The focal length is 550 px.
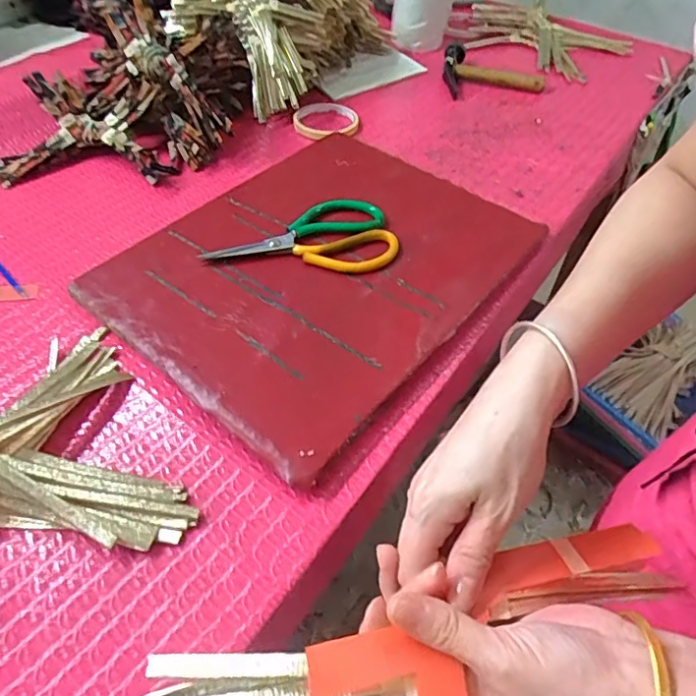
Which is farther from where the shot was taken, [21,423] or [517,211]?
[517,211]

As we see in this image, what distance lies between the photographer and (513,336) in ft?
1.00

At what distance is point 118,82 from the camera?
27.16 inches

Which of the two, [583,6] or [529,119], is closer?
[529,119]

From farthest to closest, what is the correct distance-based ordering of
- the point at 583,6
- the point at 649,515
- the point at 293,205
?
the point at 583,6 > the point at 293,205 > the point at 649,515

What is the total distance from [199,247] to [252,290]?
0.09 m

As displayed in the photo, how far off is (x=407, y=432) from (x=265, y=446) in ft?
0.38

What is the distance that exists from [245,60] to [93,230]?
34.2cm

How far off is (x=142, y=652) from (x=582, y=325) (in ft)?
1.06

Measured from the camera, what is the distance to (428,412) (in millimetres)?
473

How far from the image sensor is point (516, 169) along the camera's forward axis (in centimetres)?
71.9

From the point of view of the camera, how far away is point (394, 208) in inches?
24.49

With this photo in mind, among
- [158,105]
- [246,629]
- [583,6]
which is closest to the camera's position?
[246,629]

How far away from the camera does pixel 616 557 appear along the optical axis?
279mm

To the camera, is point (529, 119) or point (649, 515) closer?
point (649, 515)

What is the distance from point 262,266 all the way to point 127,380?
16.8cm

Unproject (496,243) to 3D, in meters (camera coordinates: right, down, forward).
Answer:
(0.159, -0.112, 0.586)

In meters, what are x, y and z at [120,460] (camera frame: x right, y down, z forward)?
(-0.176, 0.087, 0.426)

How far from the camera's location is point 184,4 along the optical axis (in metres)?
0.71

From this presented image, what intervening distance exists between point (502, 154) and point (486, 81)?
210mm

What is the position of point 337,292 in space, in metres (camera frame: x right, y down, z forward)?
(-0.010, -0.053, 0.521)

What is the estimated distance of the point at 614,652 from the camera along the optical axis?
0.22 metres

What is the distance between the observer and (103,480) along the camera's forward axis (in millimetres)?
395
